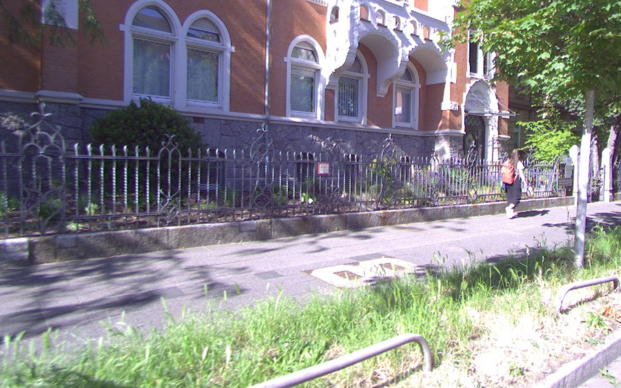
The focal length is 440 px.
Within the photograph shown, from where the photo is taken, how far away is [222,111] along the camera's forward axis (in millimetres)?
13001

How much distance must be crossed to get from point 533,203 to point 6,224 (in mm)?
12078

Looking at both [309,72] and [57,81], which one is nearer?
[57,81]

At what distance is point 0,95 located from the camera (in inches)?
399

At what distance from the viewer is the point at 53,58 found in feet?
33.1

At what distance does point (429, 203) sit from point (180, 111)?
614cm

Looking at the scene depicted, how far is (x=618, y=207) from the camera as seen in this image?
43.6 feet

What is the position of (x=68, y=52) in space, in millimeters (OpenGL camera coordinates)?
(-5373, 3064, -10255)

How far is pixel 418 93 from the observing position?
17902mm

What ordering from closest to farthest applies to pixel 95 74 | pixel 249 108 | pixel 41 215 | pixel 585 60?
1. pixel 585 60
2. pixel 41 215
3. pixel 95 74
4. pixel 249 108

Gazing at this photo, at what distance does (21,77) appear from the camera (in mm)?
10355

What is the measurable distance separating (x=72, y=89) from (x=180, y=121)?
8.04 ft

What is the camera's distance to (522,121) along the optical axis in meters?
20.5

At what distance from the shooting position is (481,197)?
38.3ft

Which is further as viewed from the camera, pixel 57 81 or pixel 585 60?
pixel 57 81

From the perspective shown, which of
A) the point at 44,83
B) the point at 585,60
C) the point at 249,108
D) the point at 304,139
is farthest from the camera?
the point at 304,139

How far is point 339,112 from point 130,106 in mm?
7847

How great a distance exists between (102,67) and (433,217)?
8.72 metres

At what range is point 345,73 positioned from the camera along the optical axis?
52.2 ft

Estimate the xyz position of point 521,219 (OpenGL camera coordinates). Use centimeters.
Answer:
(496, -59, -1008)

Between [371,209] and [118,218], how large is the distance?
4.46 metres

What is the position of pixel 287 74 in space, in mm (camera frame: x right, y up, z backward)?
(-727, 3698, -14203)
